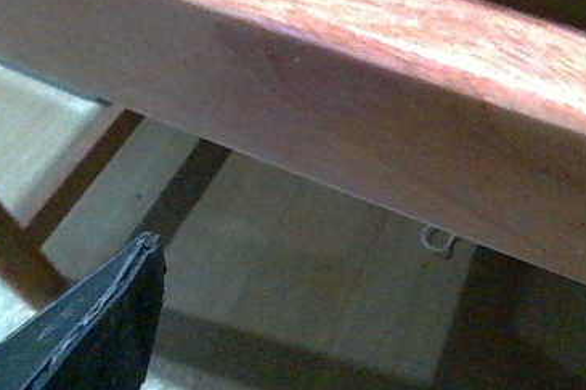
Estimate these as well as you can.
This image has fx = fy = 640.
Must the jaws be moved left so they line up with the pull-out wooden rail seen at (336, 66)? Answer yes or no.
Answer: Yes
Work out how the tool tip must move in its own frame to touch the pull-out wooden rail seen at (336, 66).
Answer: 1.3 cm left, then 2.4 cm up, then 2.0 cm forward
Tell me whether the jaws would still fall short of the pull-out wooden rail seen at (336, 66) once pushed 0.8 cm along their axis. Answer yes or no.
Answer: Yes
